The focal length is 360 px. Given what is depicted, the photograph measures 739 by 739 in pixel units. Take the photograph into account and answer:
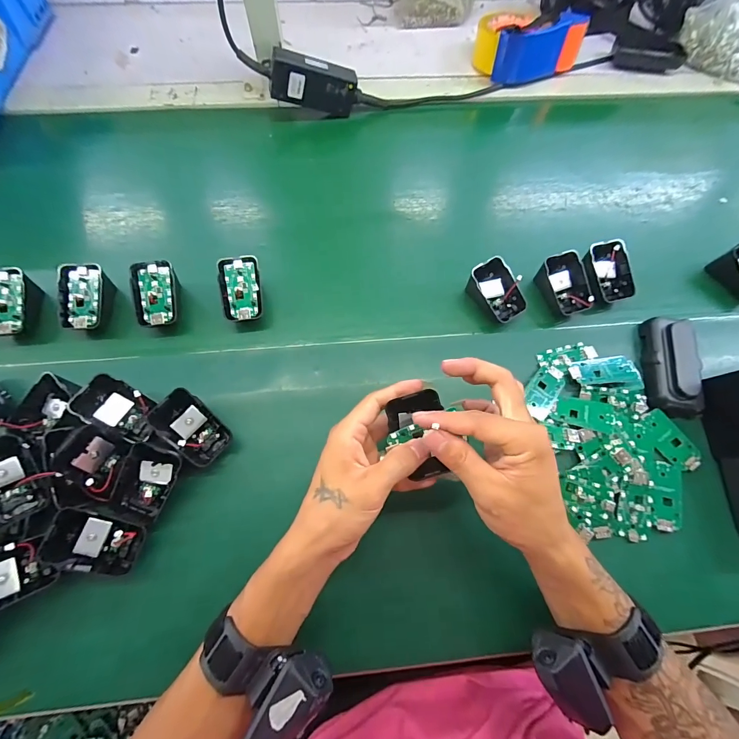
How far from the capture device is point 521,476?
0.791 ft

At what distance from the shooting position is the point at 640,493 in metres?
0.34

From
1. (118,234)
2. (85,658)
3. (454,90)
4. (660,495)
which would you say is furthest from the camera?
(454,90)

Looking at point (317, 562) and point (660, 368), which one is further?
point (660, 368)

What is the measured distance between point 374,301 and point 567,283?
0.26m

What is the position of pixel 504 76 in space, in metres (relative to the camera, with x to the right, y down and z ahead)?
(0.215, -0.468, 0.576)

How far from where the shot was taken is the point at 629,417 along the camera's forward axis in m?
0.37

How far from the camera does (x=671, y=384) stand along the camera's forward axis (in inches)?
14.54

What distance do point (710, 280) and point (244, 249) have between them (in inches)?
23.67

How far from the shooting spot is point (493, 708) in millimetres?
345

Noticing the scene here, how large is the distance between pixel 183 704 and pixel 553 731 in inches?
13.78

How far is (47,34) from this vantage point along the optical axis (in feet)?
1.96

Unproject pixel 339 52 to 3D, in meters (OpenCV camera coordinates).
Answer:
(-0.050, -0.522, 0.593)

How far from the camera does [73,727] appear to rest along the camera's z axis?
524 mm

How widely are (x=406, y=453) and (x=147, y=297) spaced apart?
323 millimetres

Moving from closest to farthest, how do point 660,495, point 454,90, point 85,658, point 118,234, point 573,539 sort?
point 573,539 < point 85,658 < point 660,495 < point 118,234 < point 454,90

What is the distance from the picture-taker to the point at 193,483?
329 mm

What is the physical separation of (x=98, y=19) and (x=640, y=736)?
1.14 metres

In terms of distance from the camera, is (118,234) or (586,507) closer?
(586,507)

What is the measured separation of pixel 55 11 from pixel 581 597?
1.10m

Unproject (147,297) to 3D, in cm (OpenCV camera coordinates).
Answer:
(-23.8, -7.7, 38.6)

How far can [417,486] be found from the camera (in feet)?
0.97

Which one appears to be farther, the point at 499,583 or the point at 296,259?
the point at 296,259
